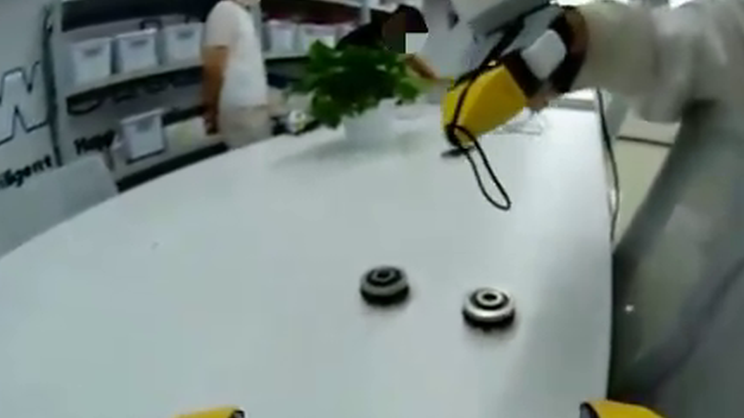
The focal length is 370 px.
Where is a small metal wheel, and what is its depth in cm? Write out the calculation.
Position in the image: (385, 287)
Endpoints: (361, 285), (408, 285)
Span in the image = 408 - 361 = 47 px
Actual span ~ 4.0 cm
Depth = focal length * actual span / span in the image = 370 * 4.0 / 47 = 31.5 cm
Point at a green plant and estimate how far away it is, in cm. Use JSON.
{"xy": [347, 80], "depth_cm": 85.0}
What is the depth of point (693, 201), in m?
0.263
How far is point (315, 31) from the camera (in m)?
2.656
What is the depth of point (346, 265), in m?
0.382
